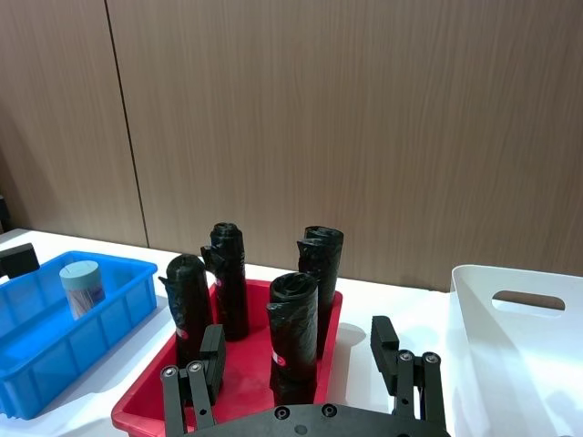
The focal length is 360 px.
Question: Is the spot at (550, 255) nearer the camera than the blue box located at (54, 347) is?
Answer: No.

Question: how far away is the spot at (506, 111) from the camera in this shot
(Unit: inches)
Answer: 18.7

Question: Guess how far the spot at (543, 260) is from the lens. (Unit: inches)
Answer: 21.0

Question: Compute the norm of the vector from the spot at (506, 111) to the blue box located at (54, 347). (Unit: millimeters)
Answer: 619

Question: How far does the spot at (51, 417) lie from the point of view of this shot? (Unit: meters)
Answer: 0.379

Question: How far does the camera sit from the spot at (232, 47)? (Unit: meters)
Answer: 0.557

